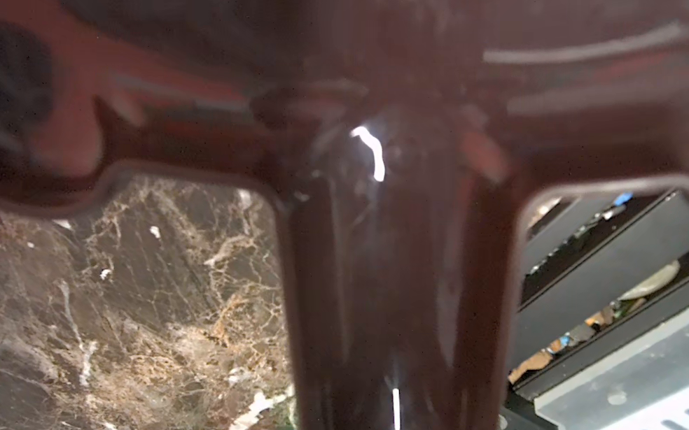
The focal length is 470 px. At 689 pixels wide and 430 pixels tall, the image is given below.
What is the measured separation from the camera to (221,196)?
0.523 ft

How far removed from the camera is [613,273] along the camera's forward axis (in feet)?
0.46

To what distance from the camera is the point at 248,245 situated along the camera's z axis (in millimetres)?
171

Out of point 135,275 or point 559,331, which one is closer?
point 559,331

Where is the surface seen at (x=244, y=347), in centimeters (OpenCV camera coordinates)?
(-4.3, 5.5, 21.0)

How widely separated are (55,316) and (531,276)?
0.21 metres

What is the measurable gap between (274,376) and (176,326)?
0.156 ft

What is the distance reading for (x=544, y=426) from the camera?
0.19m

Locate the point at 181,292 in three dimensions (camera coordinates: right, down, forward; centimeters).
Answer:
(-6.4, 3.0, 19.6)

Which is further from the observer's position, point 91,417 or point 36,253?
point 91,417

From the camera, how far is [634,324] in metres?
0.15

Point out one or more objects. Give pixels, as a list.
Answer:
- dustpan (465, 24)

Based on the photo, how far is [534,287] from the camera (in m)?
0.15

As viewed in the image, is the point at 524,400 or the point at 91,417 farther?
the point at 91,417

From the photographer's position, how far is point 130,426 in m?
0.28

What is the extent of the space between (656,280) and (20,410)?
1.140ft

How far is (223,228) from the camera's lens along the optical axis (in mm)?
168

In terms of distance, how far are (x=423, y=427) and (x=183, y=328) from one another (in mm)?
174
